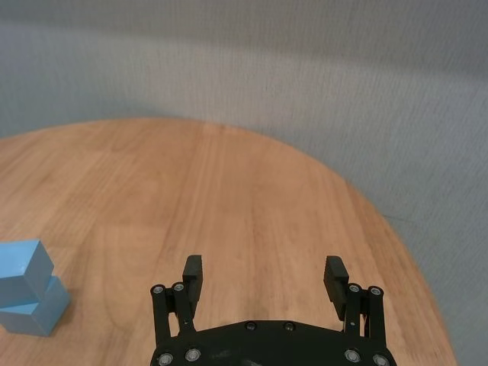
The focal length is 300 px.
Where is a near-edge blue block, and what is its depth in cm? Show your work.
Position in the image: (26, 264)
Opposite edges: (26, 240), (26, 303)
Apparent size = 303 - 240 = 63 px
Physical size ≈ 4.1 cm
Depth = focal length · physical size / apparent size = 300 · 4.1 / 63 = 19.5 cm
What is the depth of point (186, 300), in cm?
13.1
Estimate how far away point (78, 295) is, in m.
0.238
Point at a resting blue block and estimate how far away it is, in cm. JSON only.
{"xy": [36, 319], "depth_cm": 19.9}
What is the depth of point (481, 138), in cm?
38.2
